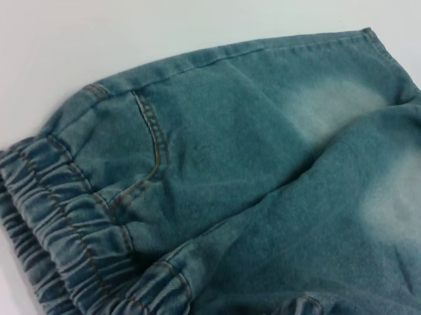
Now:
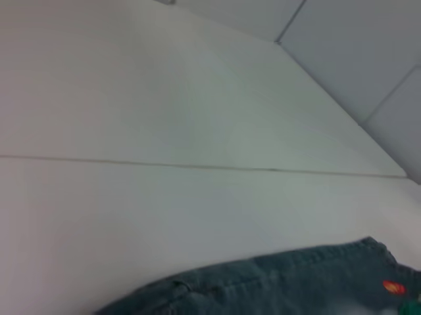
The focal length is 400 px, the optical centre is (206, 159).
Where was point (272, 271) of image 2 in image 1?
[236, 57]
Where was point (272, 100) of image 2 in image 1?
out of view
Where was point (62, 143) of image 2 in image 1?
out of view
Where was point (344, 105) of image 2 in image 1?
out of view
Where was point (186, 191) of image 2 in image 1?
out of view
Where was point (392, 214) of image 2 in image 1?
out of view
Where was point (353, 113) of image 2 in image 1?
out of view
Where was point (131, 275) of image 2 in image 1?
[72, 73]
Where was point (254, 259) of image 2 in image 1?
[216, 47]
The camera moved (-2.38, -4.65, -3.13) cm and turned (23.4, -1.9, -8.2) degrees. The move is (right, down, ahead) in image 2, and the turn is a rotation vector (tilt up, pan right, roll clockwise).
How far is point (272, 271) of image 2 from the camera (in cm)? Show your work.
In image 1: (236, 57)
Lens distortion: small
Corrected for the turn = (236, 57) rotated by (-23.4, 1.9, 8.2) degrees = (251, 229)
Disparity in y = 229 - 271 = -42 px
Pixels from centre = 229 - 159 = 70 px
Depth = (focal length × move down - pixels from centre × move ahead) / disparity = (400 × (-4.65) - 70 × (-3.13)) / (-42) = (-1860 - (-219.1)) / (-42) = -1640.9 / (-42) = 39.1 cm
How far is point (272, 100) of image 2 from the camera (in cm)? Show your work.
In image 1: out of view, so can't triangulate
Depth by eye ≈ 77.7 cm
